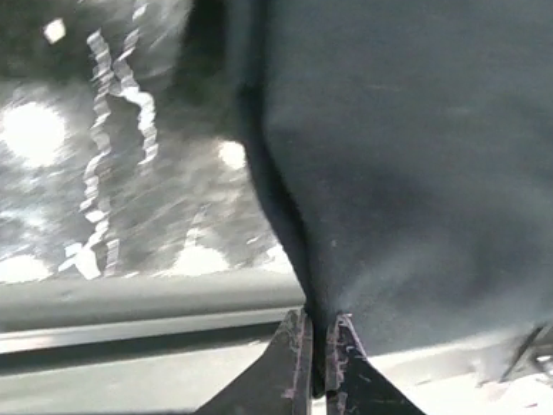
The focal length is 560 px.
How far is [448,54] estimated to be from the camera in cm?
18.1

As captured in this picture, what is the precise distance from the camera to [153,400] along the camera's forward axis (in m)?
0.247

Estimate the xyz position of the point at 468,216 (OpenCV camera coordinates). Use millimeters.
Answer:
(68, 3, 193)

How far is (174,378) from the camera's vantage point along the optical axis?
0.806ft

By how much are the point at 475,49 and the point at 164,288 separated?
141mm

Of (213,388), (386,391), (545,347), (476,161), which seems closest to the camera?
(386,391)

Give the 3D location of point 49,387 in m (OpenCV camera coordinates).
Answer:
(-0.087, 0.069, 0.216)

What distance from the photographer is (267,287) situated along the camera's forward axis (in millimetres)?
242

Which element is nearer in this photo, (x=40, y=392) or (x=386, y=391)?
(x=386, y=391)

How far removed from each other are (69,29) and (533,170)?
16.2 cm

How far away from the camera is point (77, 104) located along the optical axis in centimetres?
16.2

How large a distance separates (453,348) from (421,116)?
22.9 centimetres

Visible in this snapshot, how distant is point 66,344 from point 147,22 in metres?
0.122

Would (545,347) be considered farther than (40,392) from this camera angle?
Yes

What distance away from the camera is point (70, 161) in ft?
0.560

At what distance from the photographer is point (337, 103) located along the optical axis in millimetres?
170

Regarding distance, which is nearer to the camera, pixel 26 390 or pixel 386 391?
pixel 386 391

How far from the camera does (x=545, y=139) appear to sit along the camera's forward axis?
0.666 feet

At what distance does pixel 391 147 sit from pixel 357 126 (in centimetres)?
1.4

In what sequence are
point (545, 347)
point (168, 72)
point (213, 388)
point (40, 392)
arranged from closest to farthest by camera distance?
point (168, 72) < point (40, 392) < point (213, 388) < point (545, 347)

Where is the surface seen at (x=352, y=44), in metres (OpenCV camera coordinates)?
(0.023, -0.049, 0.170)

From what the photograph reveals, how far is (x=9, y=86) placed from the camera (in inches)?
5.99

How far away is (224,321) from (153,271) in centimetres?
5.0
